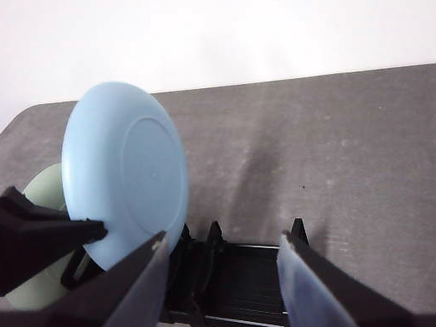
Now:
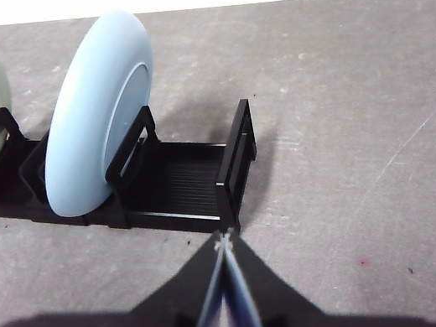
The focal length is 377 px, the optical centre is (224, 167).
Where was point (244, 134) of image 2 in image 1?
hidden
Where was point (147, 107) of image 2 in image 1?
[215, 222]
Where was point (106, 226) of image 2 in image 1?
[188, 325]
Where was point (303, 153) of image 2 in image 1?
[352, 255]
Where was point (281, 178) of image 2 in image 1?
hidden
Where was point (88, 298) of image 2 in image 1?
out of view
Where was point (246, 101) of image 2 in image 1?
[300, 220]
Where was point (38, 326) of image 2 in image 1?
on the gripper
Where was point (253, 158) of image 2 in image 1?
hidden
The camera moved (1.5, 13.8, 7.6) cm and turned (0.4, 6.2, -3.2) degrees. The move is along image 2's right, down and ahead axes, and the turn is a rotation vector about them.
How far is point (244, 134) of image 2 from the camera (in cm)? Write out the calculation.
Match in image 1: hidden, so can't triangulate
Depth ~ 39.9 cm
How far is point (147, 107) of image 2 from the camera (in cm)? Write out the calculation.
Match in image 1: (215, 222)
Lens distortion: small
With the camera's turn undone = (215, 222) rotated by (-0.4, -6.2, 3.2) degrees = (171, 223)
Parallax in y = 223 - 107 = 116 px
Pixels from centre = 223 - 167 = 56 px
Depth = (focal length * move down - pixels from centre * move ahead) / parallax = (377 * 13.8 - 56 * 7.6) / 116 = (5202.6 - 425.6) / 116 = 4777 / 116 = 41.2 cm
